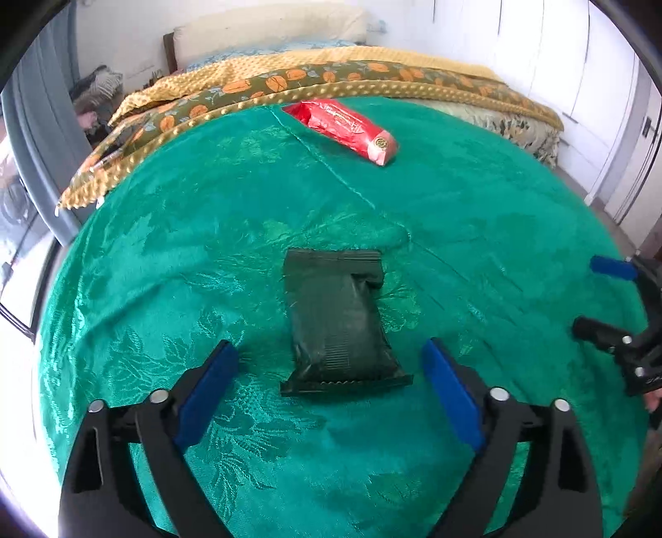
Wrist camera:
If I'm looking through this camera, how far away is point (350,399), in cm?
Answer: Around 10.1 cm.
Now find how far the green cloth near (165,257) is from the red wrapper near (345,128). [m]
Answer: My estimate is 0.189 m.
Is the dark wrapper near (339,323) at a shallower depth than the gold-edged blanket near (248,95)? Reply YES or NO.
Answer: YES
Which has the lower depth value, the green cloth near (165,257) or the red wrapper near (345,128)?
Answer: I'd say the green cloth.
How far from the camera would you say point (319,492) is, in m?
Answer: 0.077 m.
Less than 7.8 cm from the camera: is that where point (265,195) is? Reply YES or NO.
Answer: NO
